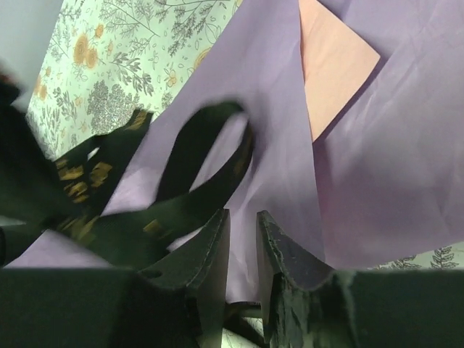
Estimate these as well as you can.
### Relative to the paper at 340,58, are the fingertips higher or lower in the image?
lower

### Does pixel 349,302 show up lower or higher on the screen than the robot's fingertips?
lower

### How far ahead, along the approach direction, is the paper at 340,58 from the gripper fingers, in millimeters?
about 51 millimeters

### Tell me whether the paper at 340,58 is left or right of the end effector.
right

